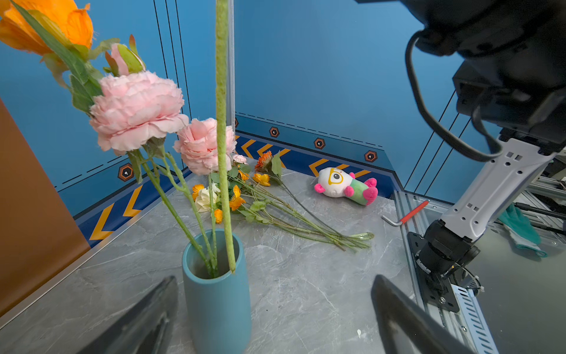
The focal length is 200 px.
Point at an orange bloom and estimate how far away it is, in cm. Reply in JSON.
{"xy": [65, 20], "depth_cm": 18.0}
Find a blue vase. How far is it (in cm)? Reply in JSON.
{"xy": [219, 307], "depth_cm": 23.4}
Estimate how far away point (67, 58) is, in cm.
16.4
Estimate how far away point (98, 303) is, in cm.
37.4
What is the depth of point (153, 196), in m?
0.624
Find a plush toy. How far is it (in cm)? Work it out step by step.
Position in the image: (337, 183)
Endpoints: (344, 196), (350, 172)
Size in the image = sqrt((350 - 344)**2 + (196 - 172)**2) = 25 px
Actual size ~ 8.6 cm
Depth = focal length * actual size / size in the image = 200 * 8.6 / 25 = 68.8 cm
